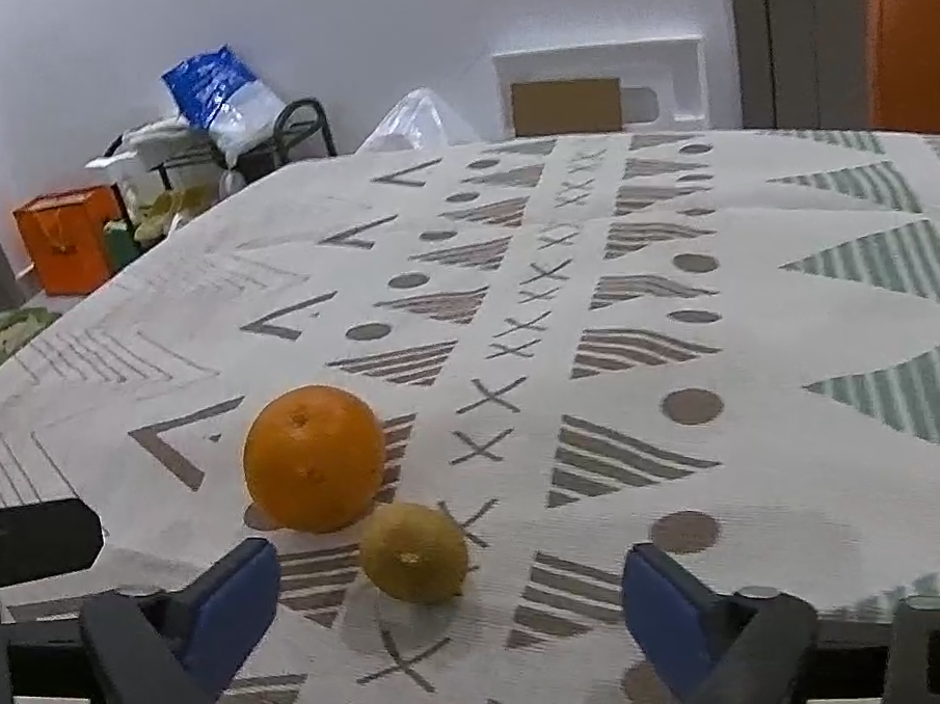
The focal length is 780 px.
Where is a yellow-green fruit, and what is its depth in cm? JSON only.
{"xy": [411, 546], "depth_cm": 18.2}
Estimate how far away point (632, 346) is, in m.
0.250
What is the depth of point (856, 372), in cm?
22.1
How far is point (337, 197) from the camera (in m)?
0.453
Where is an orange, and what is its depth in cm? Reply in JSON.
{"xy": [313, 458], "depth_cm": 20.5}
